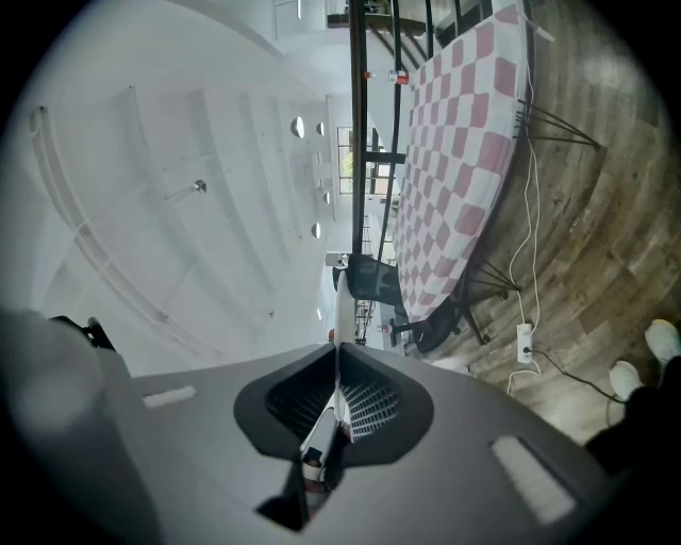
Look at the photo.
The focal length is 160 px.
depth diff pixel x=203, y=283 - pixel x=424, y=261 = 1.9m.
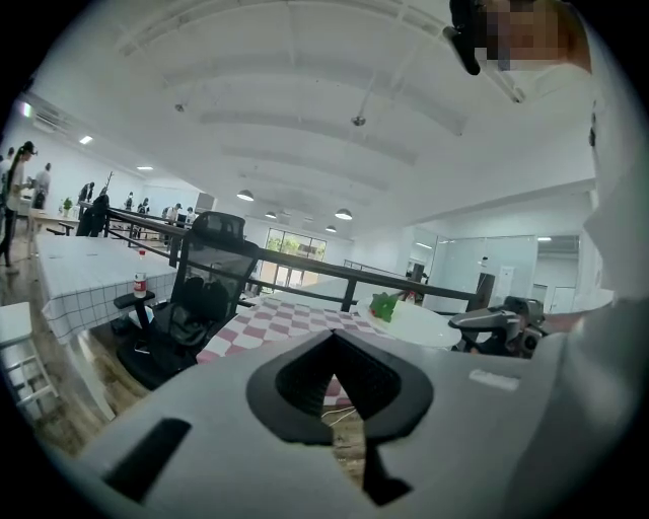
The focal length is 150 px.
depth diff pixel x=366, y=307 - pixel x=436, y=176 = -2.3m.
